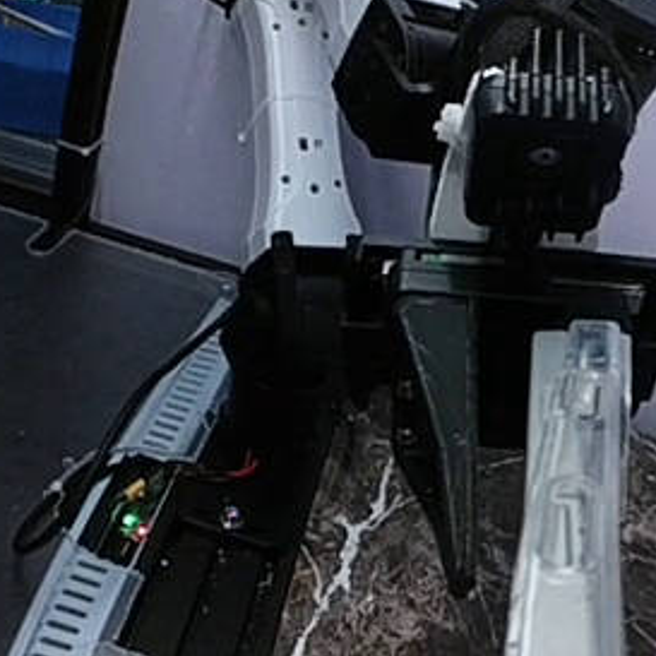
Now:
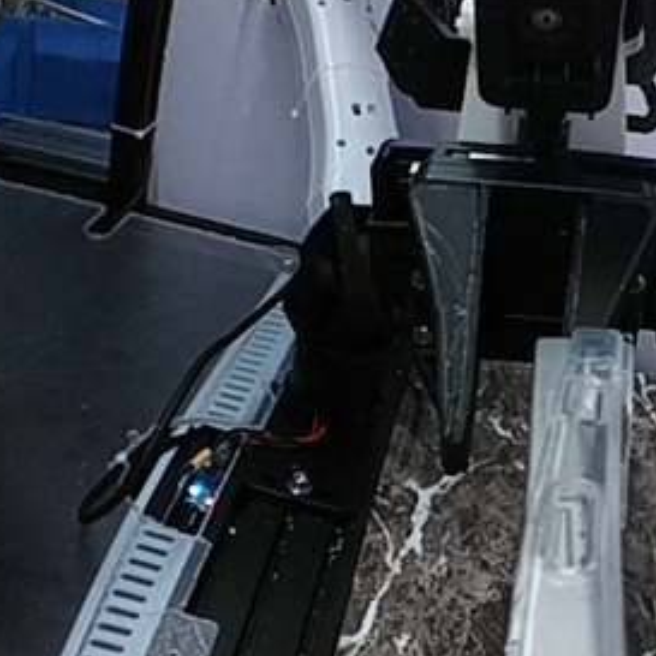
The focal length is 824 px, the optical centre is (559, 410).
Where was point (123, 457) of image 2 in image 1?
[58, 485]
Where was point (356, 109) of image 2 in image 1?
[304, 144]
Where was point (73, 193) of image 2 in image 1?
[16, 206]
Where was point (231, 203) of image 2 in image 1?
[173, 224]
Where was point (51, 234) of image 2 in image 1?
out of view
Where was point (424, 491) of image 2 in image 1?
[353, 527]
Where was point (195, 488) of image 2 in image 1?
[129, 518]
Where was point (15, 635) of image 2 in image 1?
out of view
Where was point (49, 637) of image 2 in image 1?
out of view
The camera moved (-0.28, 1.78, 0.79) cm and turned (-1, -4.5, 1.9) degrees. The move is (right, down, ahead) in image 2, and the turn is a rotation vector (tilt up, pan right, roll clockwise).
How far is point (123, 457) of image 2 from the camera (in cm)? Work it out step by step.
In image 1: (58, 485)
Lens distortion: too large to triangulate
Depth by eye ≈ 42.9 cm
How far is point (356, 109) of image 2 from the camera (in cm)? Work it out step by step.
In image 1: (304, 144)
Lens distortion: too large to triangulate
Depth by eye ≈ 46.1 cm
